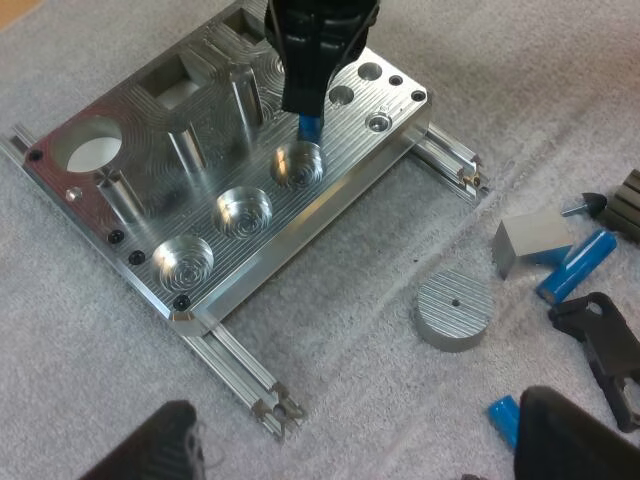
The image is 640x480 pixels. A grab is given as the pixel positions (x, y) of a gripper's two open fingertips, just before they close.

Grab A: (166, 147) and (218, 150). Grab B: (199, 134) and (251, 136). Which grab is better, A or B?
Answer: A

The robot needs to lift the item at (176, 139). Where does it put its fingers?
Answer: [[164, 153], [217, 153]]

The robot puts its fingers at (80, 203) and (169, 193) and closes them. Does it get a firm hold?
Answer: Yes

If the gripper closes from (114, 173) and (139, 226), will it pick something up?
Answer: Yes

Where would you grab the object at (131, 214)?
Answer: [[98, 217], [150, 186]]

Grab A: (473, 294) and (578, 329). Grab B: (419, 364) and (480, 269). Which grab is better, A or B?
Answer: B

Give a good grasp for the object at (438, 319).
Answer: [[401, 297], [502, 333]]

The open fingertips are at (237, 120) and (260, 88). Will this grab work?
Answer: Yes

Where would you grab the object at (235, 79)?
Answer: [[221, 111], [275, 98]]

